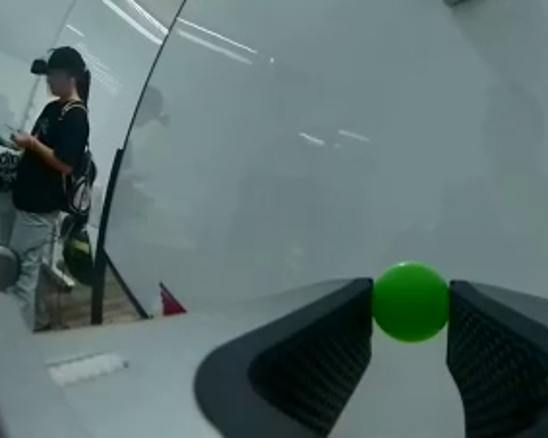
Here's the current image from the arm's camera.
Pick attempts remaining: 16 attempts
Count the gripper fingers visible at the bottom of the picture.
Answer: Two gripper fingers.
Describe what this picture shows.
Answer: A dark gripper holds a bright green ball in front of a glossy pale surface, while a person in a black cap and dark shirt stands at the left.
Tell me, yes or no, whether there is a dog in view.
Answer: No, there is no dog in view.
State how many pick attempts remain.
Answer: There are 16 pick attempts remaining.
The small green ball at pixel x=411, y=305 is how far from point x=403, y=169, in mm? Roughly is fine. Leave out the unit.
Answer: 197
